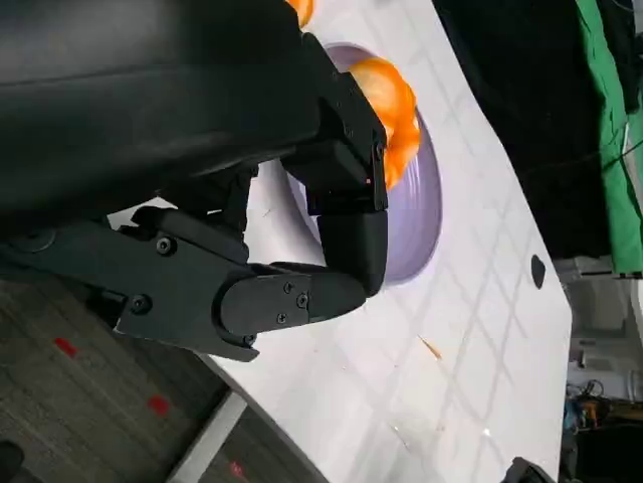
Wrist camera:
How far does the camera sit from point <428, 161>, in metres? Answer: 0.394 metres
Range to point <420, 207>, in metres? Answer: 0.388 metres
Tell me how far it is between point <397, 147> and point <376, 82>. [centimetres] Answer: 5.0 centimetres
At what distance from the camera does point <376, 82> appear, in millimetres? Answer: 286 millimetres
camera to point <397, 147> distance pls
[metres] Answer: 0.301 metres
